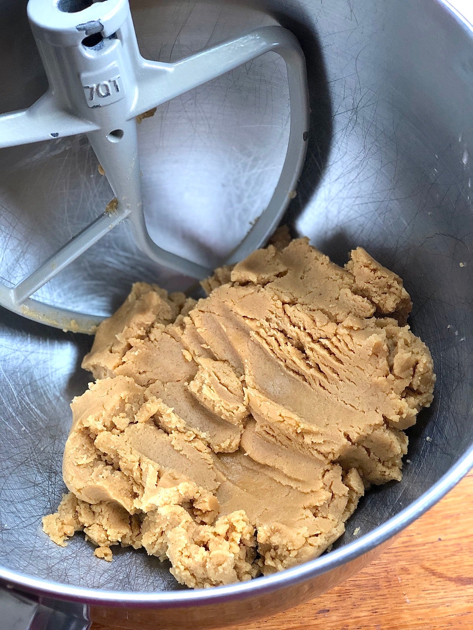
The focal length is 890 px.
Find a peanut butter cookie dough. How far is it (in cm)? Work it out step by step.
Pixel: (244, 415)
Edge pixels: (55, 541), (408, 302)
Apparent size = sqrt((408 - 55)**2 + (541 - 302)**2) = 426 px
True size ~ 18.0 cm
Distance = focal length * true size / apparent size = 890 * 18.0 / 426 = 37.6 cm
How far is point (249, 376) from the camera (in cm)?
38.5
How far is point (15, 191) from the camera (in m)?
0.405
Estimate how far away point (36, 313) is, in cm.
41.6
